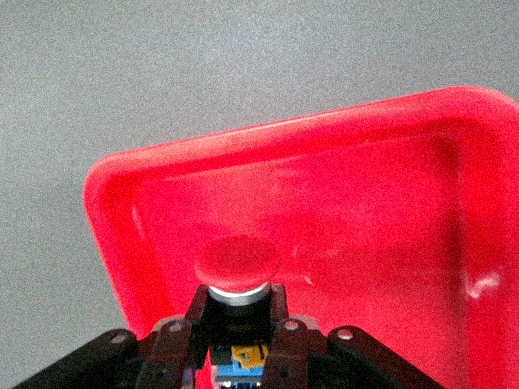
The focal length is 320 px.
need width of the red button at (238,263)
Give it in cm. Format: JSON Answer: {"estimate_cm": 3.8}
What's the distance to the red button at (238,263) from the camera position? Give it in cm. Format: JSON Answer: {"estimate_cm": 13.9}
